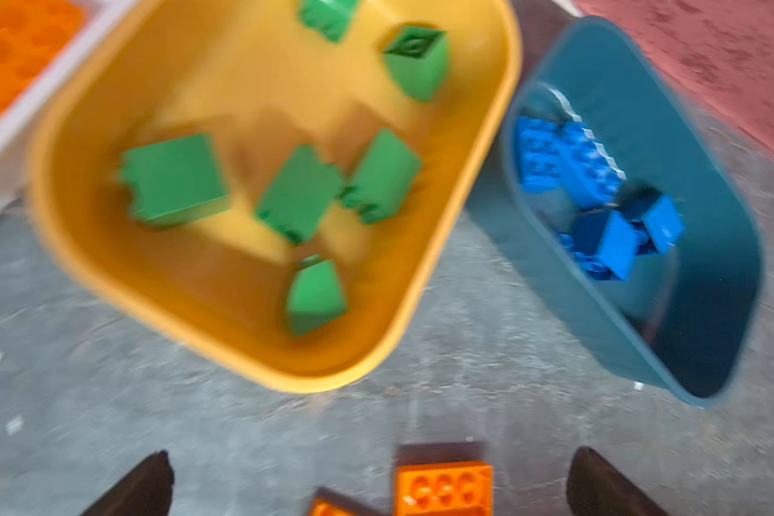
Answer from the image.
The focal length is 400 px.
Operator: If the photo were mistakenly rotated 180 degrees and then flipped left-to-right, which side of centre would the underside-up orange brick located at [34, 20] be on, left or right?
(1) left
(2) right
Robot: 1
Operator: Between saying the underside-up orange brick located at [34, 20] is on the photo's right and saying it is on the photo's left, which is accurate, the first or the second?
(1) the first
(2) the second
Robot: 2
